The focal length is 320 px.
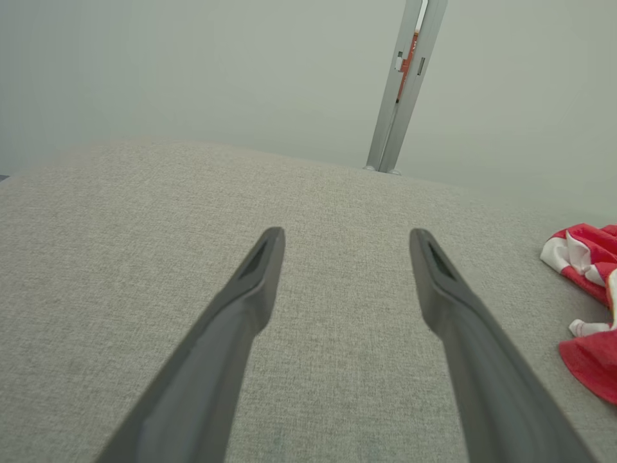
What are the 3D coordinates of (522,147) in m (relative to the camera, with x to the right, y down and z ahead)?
(0.525, -0.206, 0.713)

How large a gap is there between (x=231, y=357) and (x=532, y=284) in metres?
0.30

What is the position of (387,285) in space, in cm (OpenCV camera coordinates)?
(6.3, 4.3, 24.6)

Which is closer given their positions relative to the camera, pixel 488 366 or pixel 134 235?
pixel 488 366

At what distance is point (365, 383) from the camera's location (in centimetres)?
18.6

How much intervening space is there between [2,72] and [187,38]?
42.0cm

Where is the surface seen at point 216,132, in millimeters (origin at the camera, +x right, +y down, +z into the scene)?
(-210, -229, 736)

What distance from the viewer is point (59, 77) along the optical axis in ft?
2.23

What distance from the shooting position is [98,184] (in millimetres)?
319

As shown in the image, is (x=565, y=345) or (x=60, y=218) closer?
(x=565, y=345)

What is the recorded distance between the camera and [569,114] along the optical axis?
659 mm

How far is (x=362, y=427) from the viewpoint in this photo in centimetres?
16.8

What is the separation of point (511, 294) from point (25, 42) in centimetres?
95.2

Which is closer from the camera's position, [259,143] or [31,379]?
[31,379]

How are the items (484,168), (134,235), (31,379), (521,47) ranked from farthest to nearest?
(484,168), (521,47), (134,235), (31,379)

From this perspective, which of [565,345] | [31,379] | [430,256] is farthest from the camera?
[565,345]

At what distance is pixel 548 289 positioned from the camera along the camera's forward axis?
0.864 feet

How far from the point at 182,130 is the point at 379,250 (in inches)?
24.72

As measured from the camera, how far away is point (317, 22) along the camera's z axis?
1.952ft

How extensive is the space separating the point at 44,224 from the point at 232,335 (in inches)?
10.93

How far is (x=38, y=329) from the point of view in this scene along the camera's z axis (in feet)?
0.63

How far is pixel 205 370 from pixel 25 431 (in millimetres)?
159

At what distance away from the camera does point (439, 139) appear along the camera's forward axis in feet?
2.34
